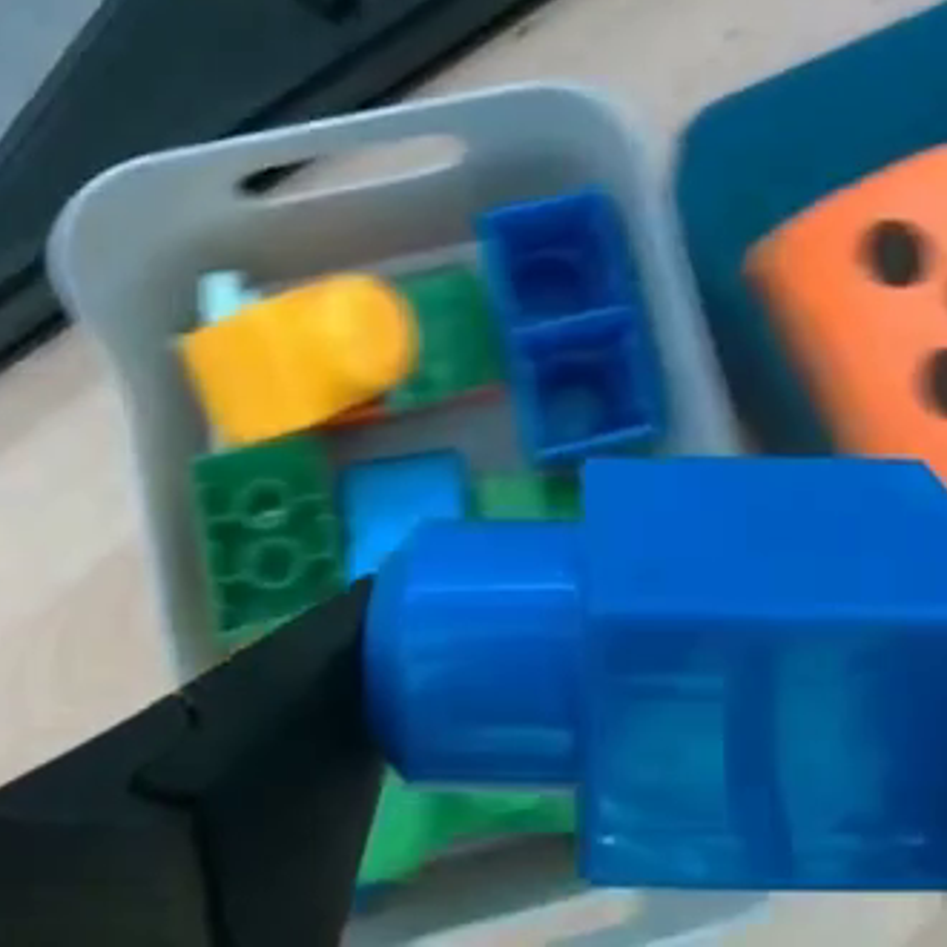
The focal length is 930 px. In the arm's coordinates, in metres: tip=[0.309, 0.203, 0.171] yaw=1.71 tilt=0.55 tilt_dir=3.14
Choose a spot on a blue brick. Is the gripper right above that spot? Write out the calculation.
Blue brick: pixel (713, 675)
Where the gripper would land: (632, 602)
Offset right in the picture ≈ 0.001 m
Offset up in the picture ≈ -0.007 m
Picture right, in the arm's axes = (cos(yaw), sin(yaw)) = (cos(1.71), sin(1.71)) = (-0.139, 0.990)
Picture up, in the arm's axes = (-sin(yaw), cos(yaw)) = (-0.990, -0.139)
Move = offset right × picture right + offset up × picture up = 0.001 × (-0.139, 0.990) + (-0.007) × (-0.990, -0.139) = (0.007, 0.002) m
Goal = tip + move = (0.309, 0.203) + (0.007, 0.002) = (0.316, 0.205) m
Distance to move = √(0.007² + 0.002²) = 0.007 m
Lined up (within 0.02 m)? 0.007 < 0.02, so yes
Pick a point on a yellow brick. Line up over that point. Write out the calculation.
Yellow brick: pixel (297, 348)
Where the gripper would land: (632, 602)
Offset right in the picture ≈ -0.061 m
Offset up in the picture ≈ 0.061 m
Picture right, in the arm's axes = (cos(yaw), sin(yaw)) = (cos(1.71), sin(1.71)) = (-0.139, 0.990)
Picture up, in the arm's axes = (-sin(yaw), cos(yaw)) = (-0.990, -0.139)
Move = offset right × picture right + offset up × picture up = -0.061 × (-0.139, 0.990) + 0.061 × (-0.990, -0.139) = (-0.052, -0.069) m
Goal = tip + move = (0.309, 0.203) + (-0.052, -0.069) = (0.257, 0.134) m
Distance to move = √((-0.052)² + (-0.069)²) = 0.086 m
Lined up already (within 0.02 m)? 0.086 ≥ 0.02, so no
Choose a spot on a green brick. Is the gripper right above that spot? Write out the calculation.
Green brick: pixel (268, 512)
Where the gripper would land: (632, 602)
Offset right in the picture ≈ -0.070 m
Offset up in the picture ≈ 0.025 m
Picture right, in the arm's axes = (cos(yaw), sin(yaw)) = (cos(1.71), sin(1.71)) = (-0.139, 0.990)
Picture up, in the arm's axes = (-sin(yaw), cos(yaw)) = (-0.990, -0.139)
Move = offset right × picture right + offset up × picture up = -0.070 × (-0.139, 0.990) + 0.025 × (-0.990, -0.139) = (-0.015, -0.073) m
Goal = tip + move = (0.309, 0.203) + (-0.015, -0.073) = (0.294, 0.130) m
Distance to move = √((-0.015)² + (-0.073)²) = 0.075 m
Lined up (within 0.02 m)? 0.075 ≥ 0.02, so no
